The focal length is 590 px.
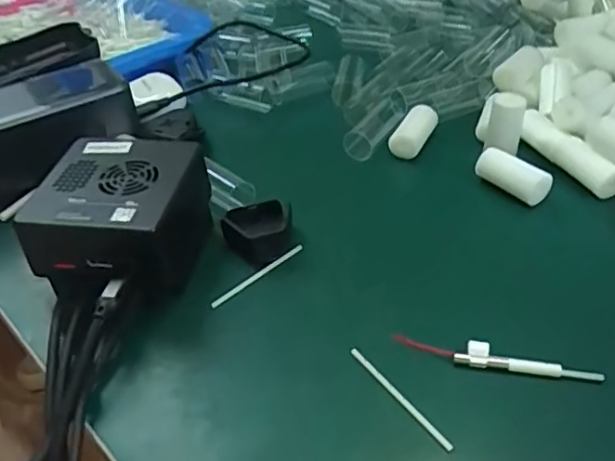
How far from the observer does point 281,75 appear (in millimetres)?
462

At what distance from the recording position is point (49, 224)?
0.277m

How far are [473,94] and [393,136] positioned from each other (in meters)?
0.087

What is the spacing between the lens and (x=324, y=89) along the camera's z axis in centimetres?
44.9

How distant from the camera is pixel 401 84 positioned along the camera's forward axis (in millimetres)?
444

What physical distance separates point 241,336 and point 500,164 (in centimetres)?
18.2

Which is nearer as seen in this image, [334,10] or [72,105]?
[72,105]

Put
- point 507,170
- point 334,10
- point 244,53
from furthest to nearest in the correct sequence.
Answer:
point 334,10 > point 244,53 > point 507,170

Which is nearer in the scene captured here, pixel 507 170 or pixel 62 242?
pixel 62 242

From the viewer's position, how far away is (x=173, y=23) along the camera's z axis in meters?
0.535

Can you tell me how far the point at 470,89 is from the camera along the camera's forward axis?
1.422ft

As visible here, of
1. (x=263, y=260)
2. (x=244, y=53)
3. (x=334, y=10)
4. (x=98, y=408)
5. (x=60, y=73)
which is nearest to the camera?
(x=98, y=408)

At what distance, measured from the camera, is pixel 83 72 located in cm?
38.6

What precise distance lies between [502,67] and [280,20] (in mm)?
289

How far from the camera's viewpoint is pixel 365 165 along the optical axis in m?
0.392

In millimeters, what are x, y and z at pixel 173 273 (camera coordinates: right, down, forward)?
(-67, 22, 296)

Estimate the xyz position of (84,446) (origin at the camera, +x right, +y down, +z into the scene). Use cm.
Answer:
(-9.5, 9.2, 25.2)

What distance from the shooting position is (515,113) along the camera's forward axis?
1.181 feet

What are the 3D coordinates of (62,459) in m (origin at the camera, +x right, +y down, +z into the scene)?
(-0.103, 0.096, 0.248)

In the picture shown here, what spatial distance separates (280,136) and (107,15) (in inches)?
8.73

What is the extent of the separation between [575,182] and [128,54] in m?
0.340

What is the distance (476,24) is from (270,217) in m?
0.294

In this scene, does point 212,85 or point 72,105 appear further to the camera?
point 212,85
